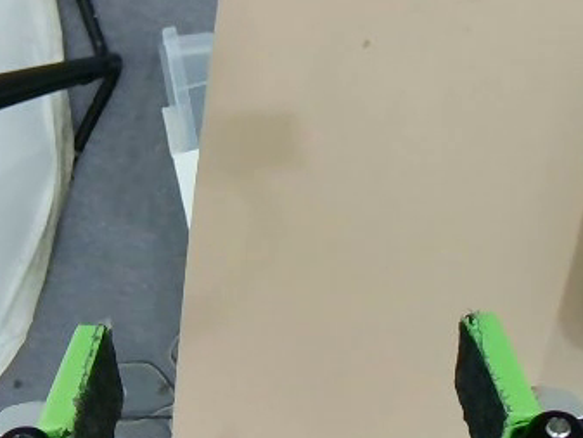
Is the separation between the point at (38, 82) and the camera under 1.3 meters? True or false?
True
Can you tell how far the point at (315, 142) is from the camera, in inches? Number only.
12.4
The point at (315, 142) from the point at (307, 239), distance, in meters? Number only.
0.052
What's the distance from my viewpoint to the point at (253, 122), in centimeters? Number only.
31.0
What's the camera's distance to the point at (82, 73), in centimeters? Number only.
87.0
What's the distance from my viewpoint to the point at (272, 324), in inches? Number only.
13.7
